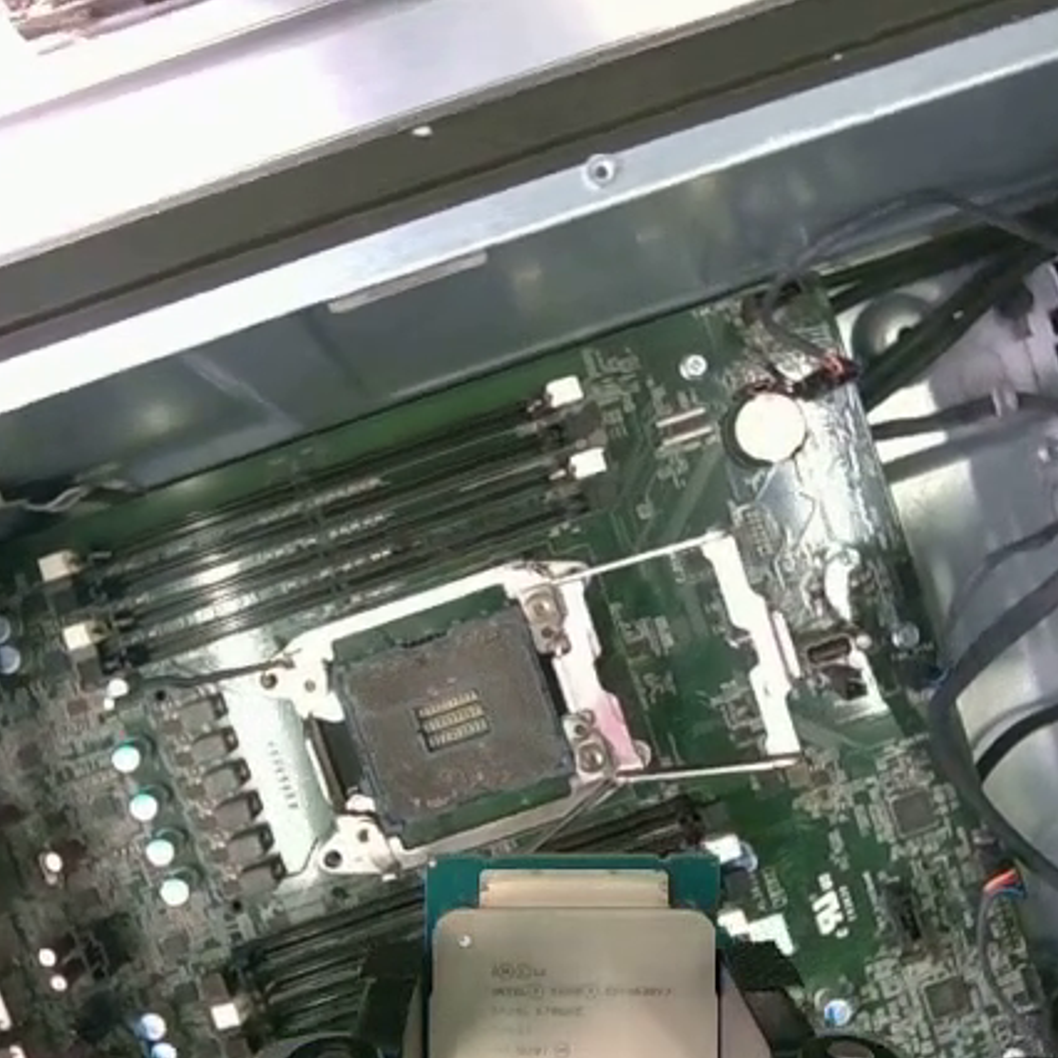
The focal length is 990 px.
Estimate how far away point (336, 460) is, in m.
0.287
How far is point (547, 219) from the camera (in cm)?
13.7
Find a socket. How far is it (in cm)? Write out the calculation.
Location: (443, 716)
Edge pixels: (359, 751), (548, 688)
Size in the image = √((548 − 359)² + (751 − 688)²) = 199 px
Real size ≈ 5.8 cm
Depth = focal length × real size / size in the image = 990 × 5.8 / 199 = 28.9 cm
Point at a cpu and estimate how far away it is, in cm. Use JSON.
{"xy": [574, 1017], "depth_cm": 14.2}
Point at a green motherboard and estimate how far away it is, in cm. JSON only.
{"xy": [887, 853], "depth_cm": 29.7}
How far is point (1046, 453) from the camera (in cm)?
30.3
